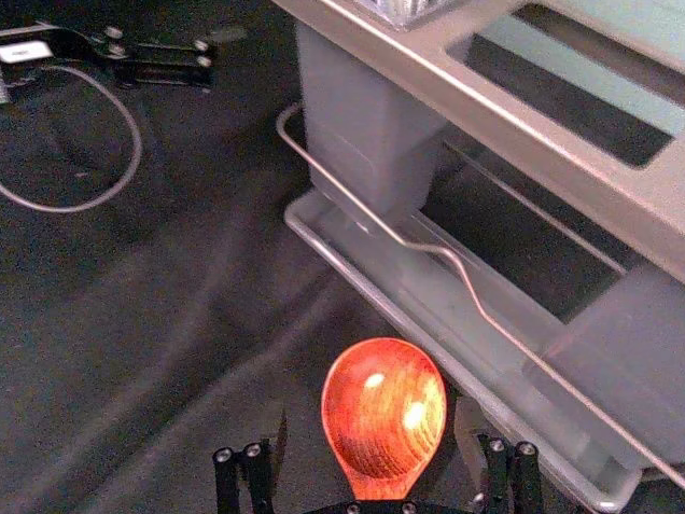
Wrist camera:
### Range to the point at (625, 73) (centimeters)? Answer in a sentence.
From the lens, the point at (625, 73) is about 13.2 cm away.

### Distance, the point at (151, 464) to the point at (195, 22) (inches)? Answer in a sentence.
A straight line from the point at (151, 464) to the point at (195, 22) would be 15.4 in long.

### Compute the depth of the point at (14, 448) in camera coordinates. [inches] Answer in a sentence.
The point at (14, 448) is at a depth of 8.4 in.

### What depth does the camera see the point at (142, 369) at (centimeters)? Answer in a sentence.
The point at (142, 369) has a depth from the camera of 23.6 cm.

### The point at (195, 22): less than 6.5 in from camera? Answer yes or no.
No.

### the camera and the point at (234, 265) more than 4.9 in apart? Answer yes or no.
Yes.

